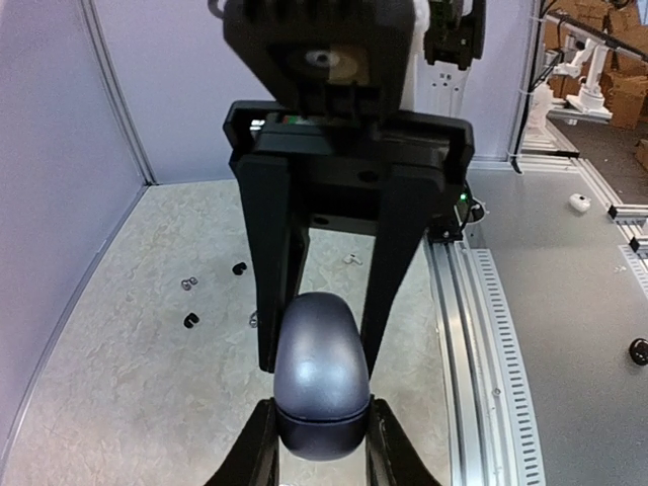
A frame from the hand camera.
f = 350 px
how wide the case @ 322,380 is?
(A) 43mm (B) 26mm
B
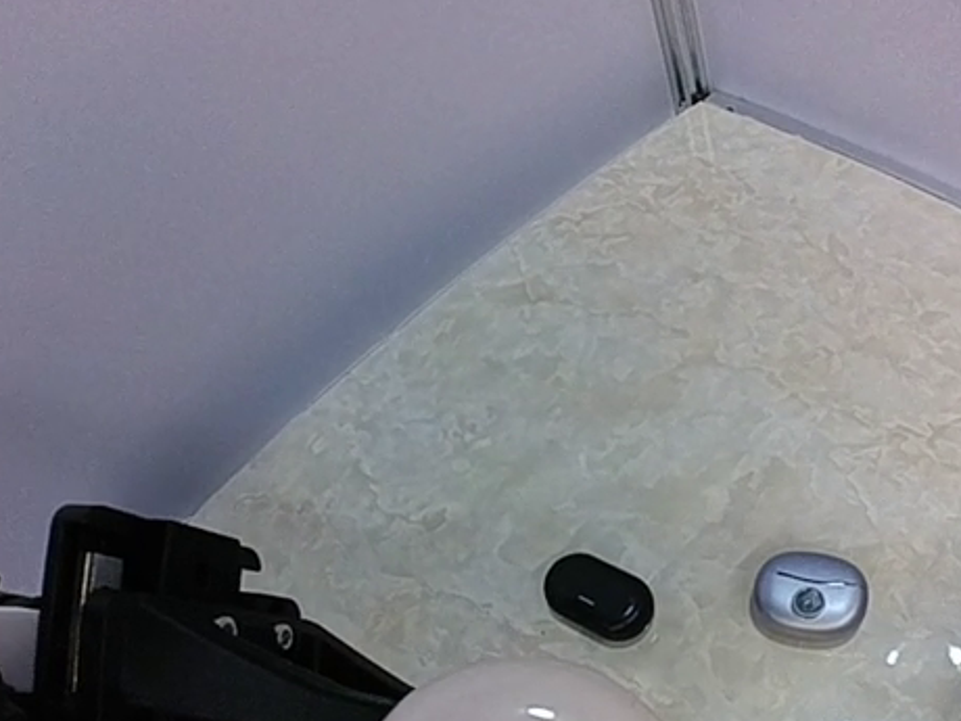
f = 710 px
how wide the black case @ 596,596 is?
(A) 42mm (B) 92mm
A
